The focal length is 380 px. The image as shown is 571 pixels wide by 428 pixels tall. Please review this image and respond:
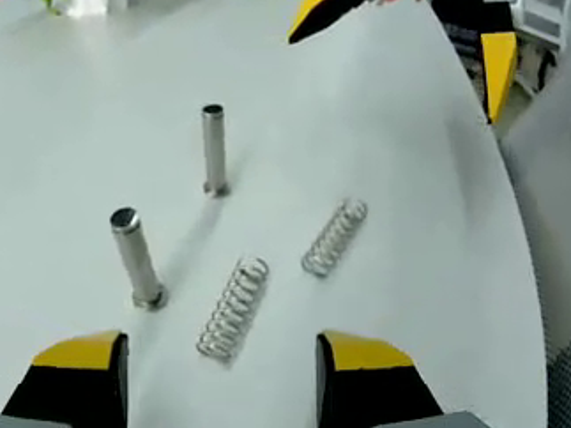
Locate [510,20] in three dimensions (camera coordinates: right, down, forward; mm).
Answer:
(137, -103, 167)

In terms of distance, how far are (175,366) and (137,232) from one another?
0.209ft

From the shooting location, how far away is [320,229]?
21.5 centimetres

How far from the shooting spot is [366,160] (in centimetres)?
26.5

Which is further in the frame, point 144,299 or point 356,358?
point 144,299

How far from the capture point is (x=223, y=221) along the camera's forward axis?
21.3cm

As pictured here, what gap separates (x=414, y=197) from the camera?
24.2 centimetres

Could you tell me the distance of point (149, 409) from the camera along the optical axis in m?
0.134

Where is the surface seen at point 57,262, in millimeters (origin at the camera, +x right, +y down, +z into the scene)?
(-123, 30, 177)

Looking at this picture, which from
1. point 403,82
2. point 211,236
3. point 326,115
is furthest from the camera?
point 403,82

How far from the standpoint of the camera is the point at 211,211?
218 millimetres

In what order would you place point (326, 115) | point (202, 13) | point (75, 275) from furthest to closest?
point (202, 13)
point (326, 115)
point (75, 275)

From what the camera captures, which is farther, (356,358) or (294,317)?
(294,317)

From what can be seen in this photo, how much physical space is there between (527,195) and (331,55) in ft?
0.872

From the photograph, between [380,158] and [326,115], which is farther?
[326,115]

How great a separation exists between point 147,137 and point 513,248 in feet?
0.900

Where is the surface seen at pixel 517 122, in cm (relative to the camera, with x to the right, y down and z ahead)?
(22.0, -7.5, 29.3)

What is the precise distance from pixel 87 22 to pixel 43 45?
0.344 feet

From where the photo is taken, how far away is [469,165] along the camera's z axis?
0.274m

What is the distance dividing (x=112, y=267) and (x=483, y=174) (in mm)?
269

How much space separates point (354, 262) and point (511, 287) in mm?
103

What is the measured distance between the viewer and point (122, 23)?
0.465 m

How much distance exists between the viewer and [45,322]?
0.495 ft
